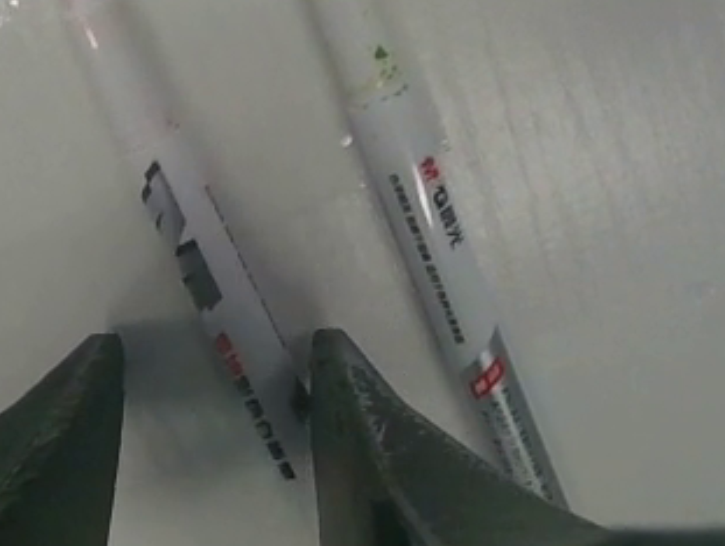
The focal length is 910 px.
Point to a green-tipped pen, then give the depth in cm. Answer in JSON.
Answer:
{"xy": [413, 178], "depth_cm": 13.7}

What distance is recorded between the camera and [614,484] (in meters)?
0.174

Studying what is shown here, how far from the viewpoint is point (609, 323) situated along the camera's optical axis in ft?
0.528

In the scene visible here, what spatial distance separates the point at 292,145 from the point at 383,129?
0.049 feet

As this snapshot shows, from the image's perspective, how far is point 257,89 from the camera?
0.135m

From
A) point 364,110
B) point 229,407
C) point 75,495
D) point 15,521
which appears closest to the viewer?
point 15,521

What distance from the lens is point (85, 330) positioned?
0.145 metres

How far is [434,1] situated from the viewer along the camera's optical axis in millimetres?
135

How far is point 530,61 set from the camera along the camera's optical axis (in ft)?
0.462

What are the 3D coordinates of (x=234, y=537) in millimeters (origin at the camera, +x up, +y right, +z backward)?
(-47, -23, -165)

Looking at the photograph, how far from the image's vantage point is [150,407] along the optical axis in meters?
0.153

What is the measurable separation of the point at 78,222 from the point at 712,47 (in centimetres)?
10.3

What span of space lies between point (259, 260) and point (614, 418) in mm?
71

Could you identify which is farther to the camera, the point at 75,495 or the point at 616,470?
the point at 616,470

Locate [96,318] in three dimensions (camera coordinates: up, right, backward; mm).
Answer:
(-7, -43, -145)

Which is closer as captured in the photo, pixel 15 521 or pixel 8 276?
pixel 15 521

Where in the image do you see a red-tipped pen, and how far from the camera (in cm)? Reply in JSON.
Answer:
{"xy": [173, 190], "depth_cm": 13.9}

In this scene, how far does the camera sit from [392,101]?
133 mm

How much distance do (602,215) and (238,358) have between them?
0.064 m
